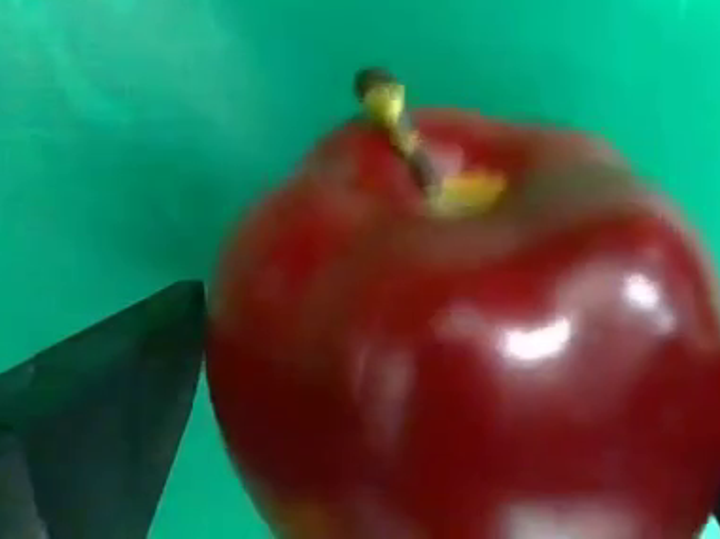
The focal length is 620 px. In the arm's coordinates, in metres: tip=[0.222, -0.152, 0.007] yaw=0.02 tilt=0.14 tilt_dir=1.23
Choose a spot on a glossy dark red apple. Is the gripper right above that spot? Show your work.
Glossy dark red apple: at (473, 330)
Where the gripper would land: (428, 304)
Error right in the image ≈ -0.001 m
Error up in the image ≈ 0.015 m, after correcting for the viewing angle (in raw pixels, the point is below the landing spot)
Image right, in the arm's axes = (cos(yaw), sin(yaw)) = (cos(0.02), sin(0.02)) = (1.000, 0.020)
Image up, in the arm's axes = (-sin(yaw), cos(yaw)) = (-0.020, 1.000)
Move = error right * image right + error up * image up = -0.001 * (1.000, 0.020) + 0.015 * (-0.020, 1.000) = (-0.001, 0.015) m
New position = tip + move = (0.222, -0.152) + (-0.001, 0.015) = (0.221, -0.137) m
Distance to move = sqrt((-0.001)^2 + 0.015^2) = 0.015 m
Lined up (within 0.02 m)? 0.015 < 0.02, so yes
